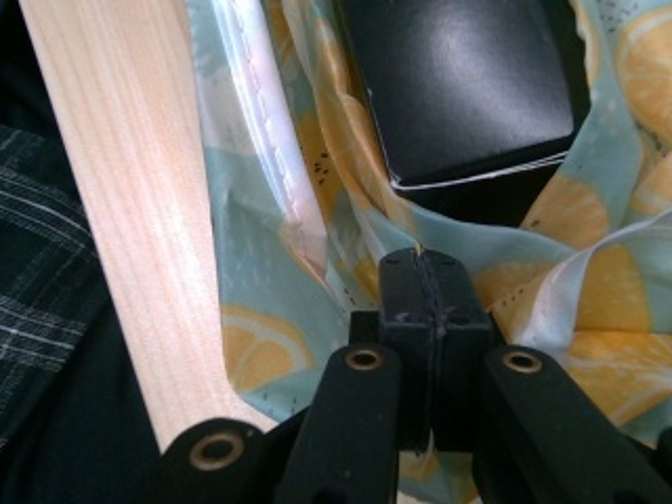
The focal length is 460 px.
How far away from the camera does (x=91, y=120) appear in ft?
0.565

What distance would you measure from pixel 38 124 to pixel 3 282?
0.084m

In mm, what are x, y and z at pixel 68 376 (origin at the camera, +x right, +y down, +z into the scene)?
(-115, 54, 206)

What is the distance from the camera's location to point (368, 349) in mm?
72

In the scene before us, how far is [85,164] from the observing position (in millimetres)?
167

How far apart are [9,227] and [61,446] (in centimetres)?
9.8

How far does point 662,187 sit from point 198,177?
5.38 inches

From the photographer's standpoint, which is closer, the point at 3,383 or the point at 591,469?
the point at 591,469

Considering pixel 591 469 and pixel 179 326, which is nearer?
pixel 591 469

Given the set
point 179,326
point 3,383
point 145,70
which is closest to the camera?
point 179,326

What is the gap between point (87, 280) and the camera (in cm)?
21.7

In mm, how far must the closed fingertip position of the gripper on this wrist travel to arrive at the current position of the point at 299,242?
29

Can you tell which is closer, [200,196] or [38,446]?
[200,196]

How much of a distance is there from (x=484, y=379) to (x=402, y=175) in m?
0.055

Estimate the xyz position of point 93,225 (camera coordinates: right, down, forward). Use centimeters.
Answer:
(-8.1, -0.9, 16.0)

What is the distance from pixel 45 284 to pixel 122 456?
82 mm

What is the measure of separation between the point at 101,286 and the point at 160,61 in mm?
106

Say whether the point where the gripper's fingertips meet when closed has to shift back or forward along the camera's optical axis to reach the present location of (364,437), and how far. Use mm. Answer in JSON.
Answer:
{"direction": "back", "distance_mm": 57}

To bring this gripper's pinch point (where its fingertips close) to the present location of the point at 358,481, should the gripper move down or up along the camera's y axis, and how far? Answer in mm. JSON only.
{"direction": "down", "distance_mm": 18}

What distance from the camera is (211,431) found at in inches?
2.36

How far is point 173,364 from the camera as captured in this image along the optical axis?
0.141 m

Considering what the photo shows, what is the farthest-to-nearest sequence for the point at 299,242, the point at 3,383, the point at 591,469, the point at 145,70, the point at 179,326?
1. the point at 3,383
2. the point at 145,70
3. the point at 179,326
4. the point at 299,242
5. the point at 591,469

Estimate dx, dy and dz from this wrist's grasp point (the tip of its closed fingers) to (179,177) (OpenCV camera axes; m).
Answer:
(-0.070, -0.032, 0.047)

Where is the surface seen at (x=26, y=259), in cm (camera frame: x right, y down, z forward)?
(-13.6, 0.3, 21.1)

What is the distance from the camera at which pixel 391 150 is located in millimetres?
109

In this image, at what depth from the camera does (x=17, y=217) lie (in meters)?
0.215

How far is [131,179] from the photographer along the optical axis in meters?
0.162
